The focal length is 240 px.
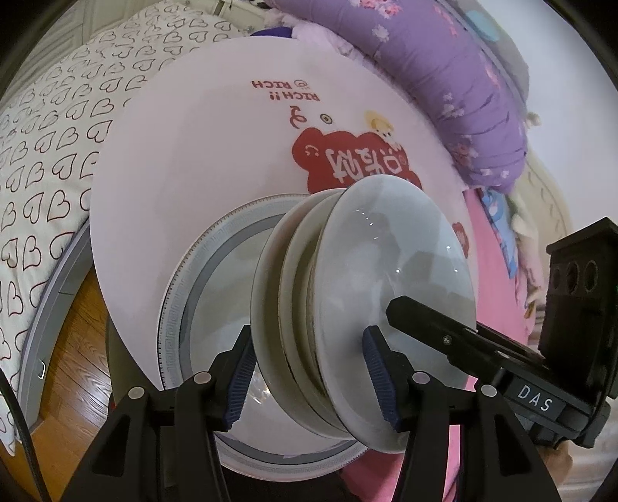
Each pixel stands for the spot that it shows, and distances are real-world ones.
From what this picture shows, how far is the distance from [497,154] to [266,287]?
88.7 cm

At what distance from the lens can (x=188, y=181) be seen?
0.631ft

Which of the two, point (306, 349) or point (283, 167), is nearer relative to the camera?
point (306, 349)

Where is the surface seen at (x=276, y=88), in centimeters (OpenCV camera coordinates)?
(-4.2, -21.2, 27.2)

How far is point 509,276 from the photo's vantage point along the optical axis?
4.142 feet

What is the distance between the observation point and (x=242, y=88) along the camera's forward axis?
0.797 feet

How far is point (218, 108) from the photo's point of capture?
221mm

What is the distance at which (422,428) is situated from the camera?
49 millimetres

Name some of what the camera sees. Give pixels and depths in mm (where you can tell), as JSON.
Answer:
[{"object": "round pink table", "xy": [201, 147], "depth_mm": 204}, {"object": "heart-patterned bed sheet", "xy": [46, 162]}, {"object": "purple quilt", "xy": [445, 77], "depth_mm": 488}, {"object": "grey-rimmed plate", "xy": [216, 286]}]

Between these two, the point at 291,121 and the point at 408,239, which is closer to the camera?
the point at 408,239

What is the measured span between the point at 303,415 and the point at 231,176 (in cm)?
20.0

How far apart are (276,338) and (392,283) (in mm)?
99

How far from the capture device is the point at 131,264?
0.498 feet

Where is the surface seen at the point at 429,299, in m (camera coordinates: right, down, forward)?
(0.087, 0.034, 0.164)

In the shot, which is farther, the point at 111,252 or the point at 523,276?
the point at 523,276

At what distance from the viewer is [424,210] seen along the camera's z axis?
0.153 meters

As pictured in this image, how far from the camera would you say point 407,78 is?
570 millimetres

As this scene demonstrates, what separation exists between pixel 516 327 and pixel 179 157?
2.098 meters
